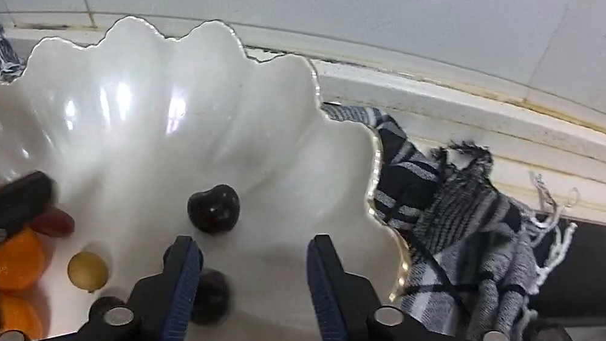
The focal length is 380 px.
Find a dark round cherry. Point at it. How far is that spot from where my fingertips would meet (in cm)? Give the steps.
Where the fingertips would meet: pixel (254, 247), depth ≈ 12.9 cm
Dark round cherry: pixel (214, 210), depth ≈ 19.6 cm
Ahead = object depth − fingertip depth = 19.6 − 12.9 = 6.7 cm
Right of the fingertips ≈ -2.1 cm
Down from the fingertips ≈ -0.2 cm
Distance = √(ahead² + right² + down²) = √(6.7² + (-2.1)² + (-0.2)²) = 7.0 cm
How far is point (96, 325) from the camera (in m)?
0.071
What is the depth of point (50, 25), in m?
0.289
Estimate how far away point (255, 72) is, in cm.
22.4
